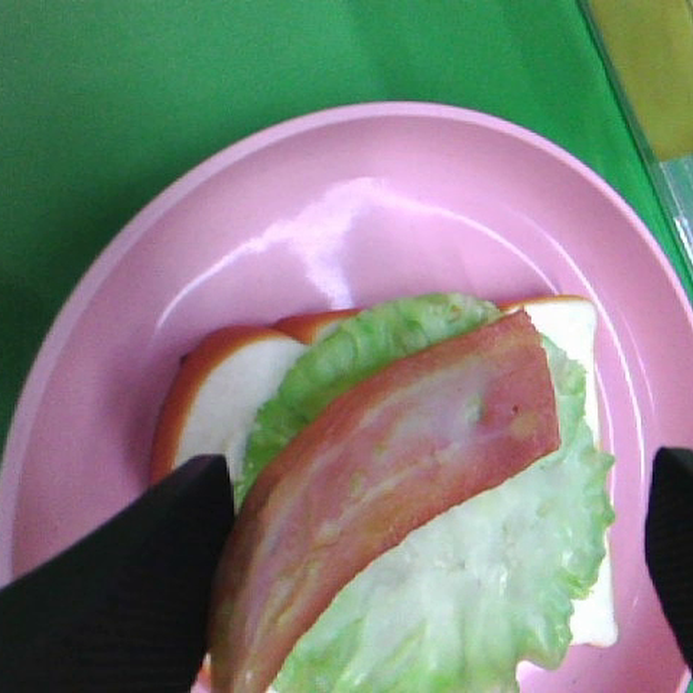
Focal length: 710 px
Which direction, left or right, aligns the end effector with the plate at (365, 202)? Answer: Should be left.
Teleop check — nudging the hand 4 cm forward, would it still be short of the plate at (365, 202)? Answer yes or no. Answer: yes
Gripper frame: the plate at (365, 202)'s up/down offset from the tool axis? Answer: A correction of 3.1 cm up.
